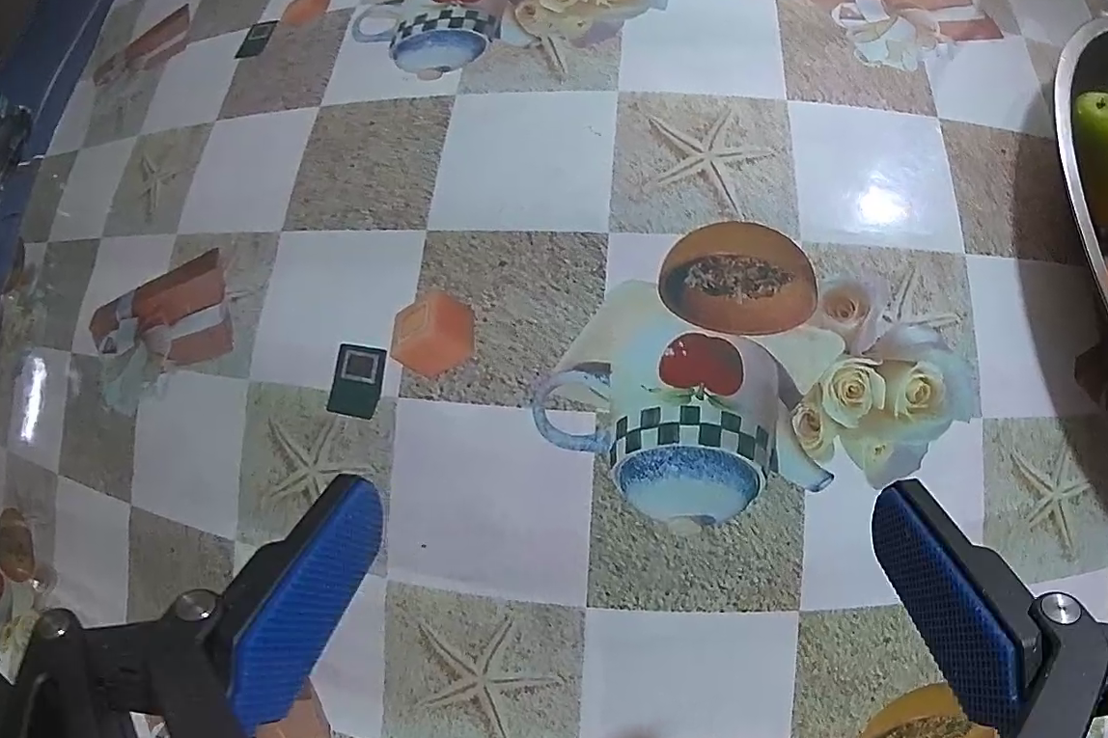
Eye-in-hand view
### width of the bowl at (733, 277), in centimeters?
5.4 cm

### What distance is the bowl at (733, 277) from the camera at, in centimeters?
19.9 cm

